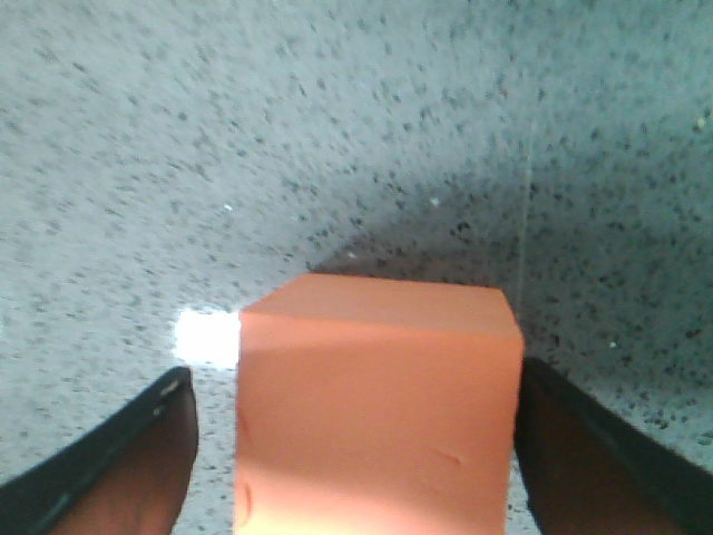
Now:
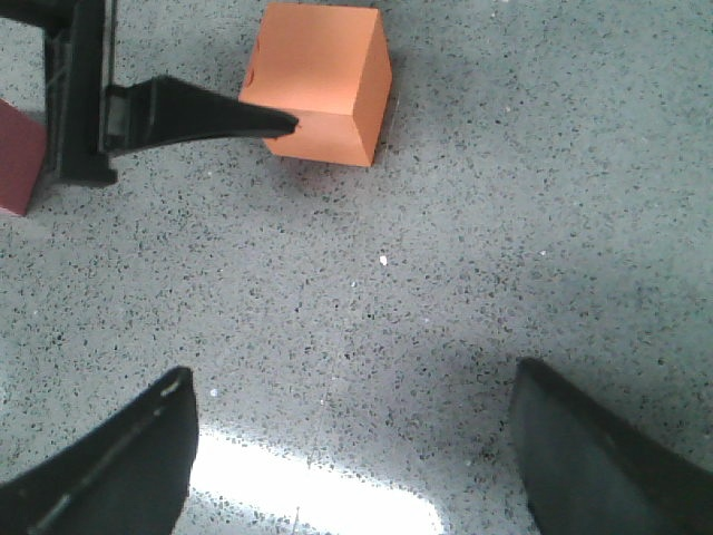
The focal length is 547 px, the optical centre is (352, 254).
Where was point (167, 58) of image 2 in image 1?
[45, 263]
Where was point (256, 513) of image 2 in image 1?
out of view
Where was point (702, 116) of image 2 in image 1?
out of view
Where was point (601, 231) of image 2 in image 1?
out of view
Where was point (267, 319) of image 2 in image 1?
out of view
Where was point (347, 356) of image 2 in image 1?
out of view
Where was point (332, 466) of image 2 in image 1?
out of view
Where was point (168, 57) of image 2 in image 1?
[46, 260]
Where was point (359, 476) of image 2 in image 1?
out of view
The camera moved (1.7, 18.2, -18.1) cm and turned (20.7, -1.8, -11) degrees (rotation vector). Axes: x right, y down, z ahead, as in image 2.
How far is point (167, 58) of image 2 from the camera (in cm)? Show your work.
Same point in image 1: (45, 263)
Lens distortion: small
Without the rotation = (45, 263) rotated by (-20.7, 1.8, 11) degrees = (36, 406)
Shift in y = 406 - 58 = 348 px
Pixels from centre = 406 - 254 = 152 px
Depth = (focal length × move down - pixels from centre × move ahead) / shift = (547 × 18.2 - 152 × (-18.1)) / 348 = (9955.4 - (-2751.2)) / 348 = 12706.6 / 348 = 36.5 cm
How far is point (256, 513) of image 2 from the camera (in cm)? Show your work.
Same point in image 1: out of view, so can't triangulate
Depth by eye ≈ 27.6 cm
